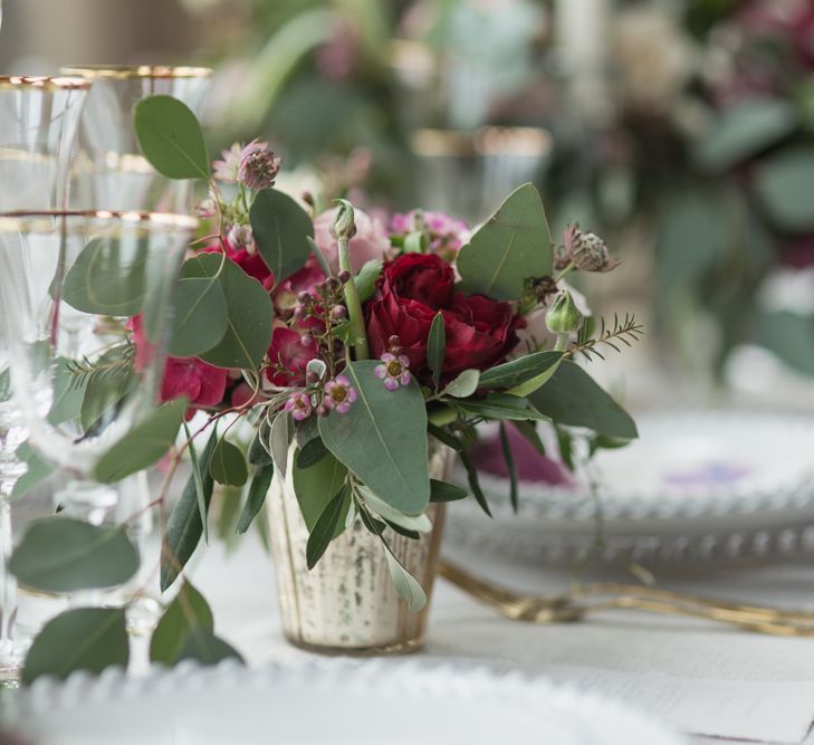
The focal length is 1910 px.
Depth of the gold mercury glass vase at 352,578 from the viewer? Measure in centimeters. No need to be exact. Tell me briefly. The gold mercury glass vase at 352,578 appears at a camera distance of 82 centimeters.
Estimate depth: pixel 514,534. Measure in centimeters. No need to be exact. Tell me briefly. The distance from the camera to pixel 514,534 is 96 centimeters.
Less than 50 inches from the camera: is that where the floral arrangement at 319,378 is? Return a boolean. true
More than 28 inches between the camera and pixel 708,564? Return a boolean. true
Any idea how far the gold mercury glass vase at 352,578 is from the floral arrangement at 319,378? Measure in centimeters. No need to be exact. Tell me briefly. Straight-line distance, the gold mercury glass vase at 352,578 to the floral arrangement at 319,378: 11 centimeters.
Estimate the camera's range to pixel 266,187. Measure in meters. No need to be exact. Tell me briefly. The distance from the camera to pixel 266,187 is 0.76 meters.
